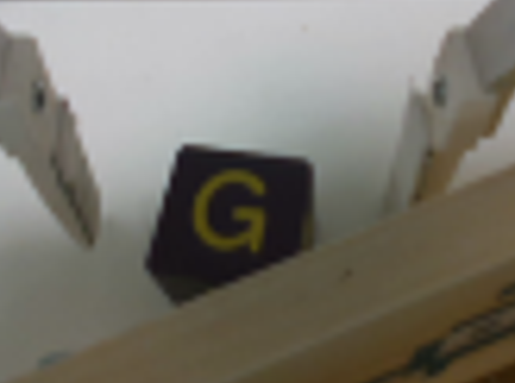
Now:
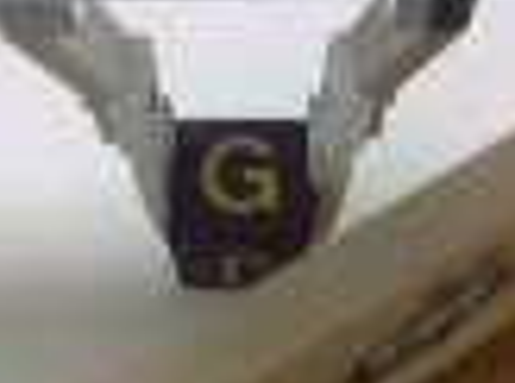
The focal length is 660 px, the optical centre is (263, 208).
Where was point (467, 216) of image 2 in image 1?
out of view
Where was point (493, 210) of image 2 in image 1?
out of view
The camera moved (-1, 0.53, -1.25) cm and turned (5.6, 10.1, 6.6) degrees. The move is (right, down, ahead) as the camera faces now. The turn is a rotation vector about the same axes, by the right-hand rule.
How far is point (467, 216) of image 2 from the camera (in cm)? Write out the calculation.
In image 1: out of view, so can't triangulate
Depth by eye ~ 13.7 cm
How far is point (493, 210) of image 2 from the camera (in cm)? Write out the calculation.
In image 1: out of view, so can't triangulate
Depth by eye ~ 13.8 cm
